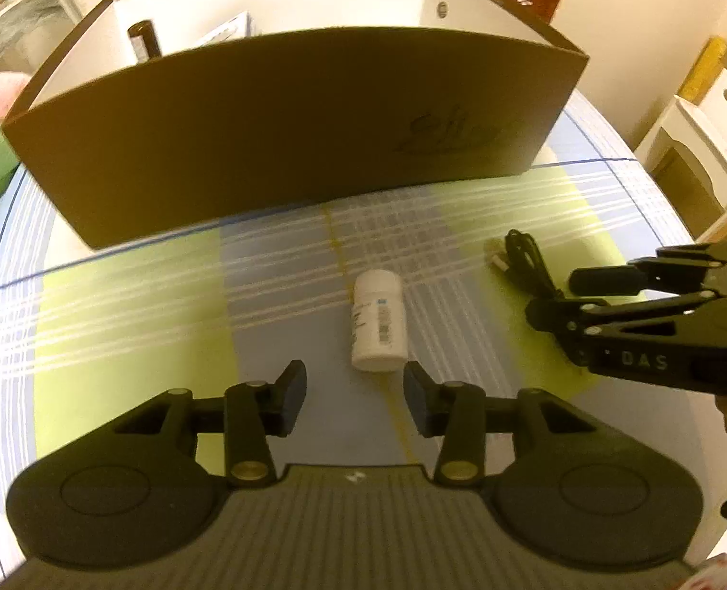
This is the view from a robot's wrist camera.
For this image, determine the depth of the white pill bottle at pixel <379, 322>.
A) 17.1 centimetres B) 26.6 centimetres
A
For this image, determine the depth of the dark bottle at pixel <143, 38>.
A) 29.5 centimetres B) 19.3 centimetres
B
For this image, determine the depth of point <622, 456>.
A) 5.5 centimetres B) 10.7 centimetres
A
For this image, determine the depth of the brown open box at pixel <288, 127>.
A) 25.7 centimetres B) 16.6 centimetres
B
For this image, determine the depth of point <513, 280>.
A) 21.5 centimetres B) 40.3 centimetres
A
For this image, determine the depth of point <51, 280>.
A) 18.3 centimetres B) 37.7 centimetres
A
